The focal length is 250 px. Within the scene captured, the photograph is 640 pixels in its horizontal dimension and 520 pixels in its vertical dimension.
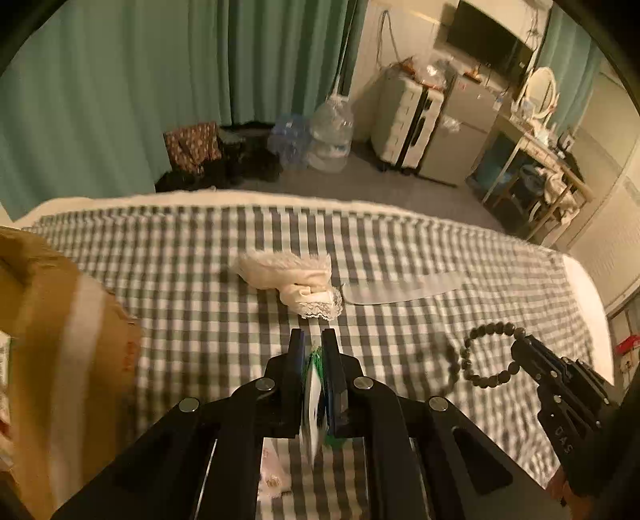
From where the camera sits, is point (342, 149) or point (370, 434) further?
point (342, 149)

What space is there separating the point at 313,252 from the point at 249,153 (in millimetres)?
1234

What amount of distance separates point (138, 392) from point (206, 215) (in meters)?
0.193

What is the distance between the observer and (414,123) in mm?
1105

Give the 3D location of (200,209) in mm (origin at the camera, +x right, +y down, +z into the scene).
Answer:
(-123, -73, 251)

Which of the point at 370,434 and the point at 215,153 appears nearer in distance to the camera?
the point at 370,434

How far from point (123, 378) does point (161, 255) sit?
132mm

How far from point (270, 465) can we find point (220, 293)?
0.158m

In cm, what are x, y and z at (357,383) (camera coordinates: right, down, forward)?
(1.8, 4.0, 8.4)

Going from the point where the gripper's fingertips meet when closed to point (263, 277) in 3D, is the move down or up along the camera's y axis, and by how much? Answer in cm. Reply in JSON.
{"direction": "up", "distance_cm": 3.1}

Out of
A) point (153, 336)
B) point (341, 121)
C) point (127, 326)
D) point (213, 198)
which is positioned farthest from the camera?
point (341, 121)

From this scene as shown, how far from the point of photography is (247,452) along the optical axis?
5.1cm

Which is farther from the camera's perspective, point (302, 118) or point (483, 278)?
point (302, 118)

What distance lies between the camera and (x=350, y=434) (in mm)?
69

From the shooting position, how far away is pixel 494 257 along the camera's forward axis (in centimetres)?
28.6

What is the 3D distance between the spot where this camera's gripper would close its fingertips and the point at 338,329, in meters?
0.094

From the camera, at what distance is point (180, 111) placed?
3.205 feet

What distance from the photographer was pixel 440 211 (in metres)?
1.294

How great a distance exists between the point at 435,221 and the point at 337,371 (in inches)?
10.92

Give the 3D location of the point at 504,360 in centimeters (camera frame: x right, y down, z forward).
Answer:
(23.4, 10.4, 21.3)

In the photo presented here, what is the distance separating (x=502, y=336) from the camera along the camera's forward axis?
23.0cm

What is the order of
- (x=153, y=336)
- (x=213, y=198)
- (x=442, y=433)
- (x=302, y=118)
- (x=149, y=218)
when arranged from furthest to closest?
1. (x=302, y=118)
2. (x=213, y=198)
3. (x=149, y=218)
4. (x=153, y=336)
5. (x=442, y=433)

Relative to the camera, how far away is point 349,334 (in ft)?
0.715

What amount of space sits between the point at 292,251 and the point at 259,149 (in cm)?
125.9

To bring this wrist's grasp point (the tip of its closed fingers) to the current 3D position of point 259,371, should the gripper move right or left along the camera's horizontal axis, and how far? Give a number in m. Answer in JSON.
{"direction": "left", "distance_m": 0.041}

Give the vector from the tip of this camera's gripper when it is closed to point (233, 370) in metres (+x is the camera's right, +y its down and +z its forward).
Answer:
(-0.063, 0.045, 0.056)

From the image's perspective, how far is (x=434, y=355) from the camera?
214mm
